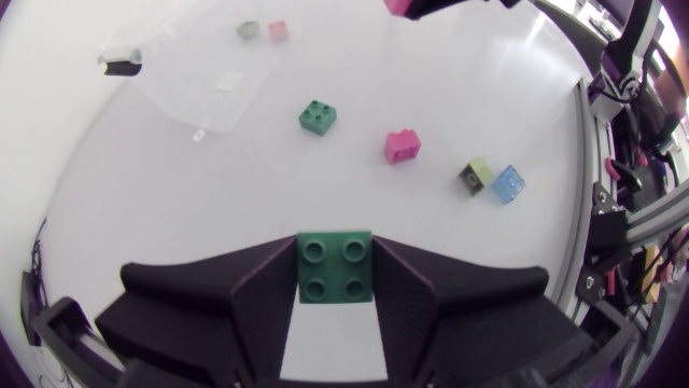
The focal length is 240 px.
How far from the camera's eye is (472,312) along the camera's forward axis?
1.41 inches

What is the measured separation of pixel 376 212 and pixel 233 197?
0.16m

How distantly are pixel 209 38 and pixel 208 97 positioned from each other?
0.19m

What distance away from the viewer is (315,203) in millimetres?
250

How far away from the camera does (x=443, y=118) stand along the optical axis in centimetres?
28.1

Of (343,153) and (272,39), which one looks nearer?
(343,153)

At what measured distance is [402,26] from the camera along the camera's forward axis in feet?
1.21

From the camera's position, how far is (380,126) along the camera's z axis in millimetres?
282

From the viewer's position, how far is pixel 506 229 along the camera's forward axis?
0.722 feet

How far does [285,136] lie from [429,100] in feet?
0.62

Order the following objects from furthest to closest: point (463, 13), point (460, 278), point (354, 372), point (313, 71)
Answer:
point (463, 13) > point (313, 71) > point (354, 372) > point (460, 278)

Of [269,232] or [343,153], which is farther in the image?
[343,153]

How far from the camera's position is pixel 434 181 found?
0.819ft

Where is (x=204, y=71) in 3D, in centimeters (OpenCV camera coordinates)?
(-22.9, -18.3, 35.7)

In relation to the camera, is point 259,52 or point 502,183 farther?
point 259,52

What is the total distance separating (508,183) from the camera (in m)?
0.22

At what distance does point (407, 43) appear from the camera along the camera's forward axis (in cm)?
34.5

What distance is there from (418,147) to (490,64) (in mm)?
254

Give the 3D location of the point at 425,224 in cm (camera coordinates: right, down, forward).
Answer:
(9.3, 5.0, 23.2)

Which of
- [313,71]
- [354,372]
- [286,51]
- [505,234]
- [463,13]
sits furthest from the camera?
[463,13]

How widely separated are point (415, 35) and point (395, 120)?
200 mm

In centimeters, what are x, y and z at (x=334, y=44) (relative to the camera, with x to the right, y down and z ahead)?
(0.0, -21.0, 35.2)

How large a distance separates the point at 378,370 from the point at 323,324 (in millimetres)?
73
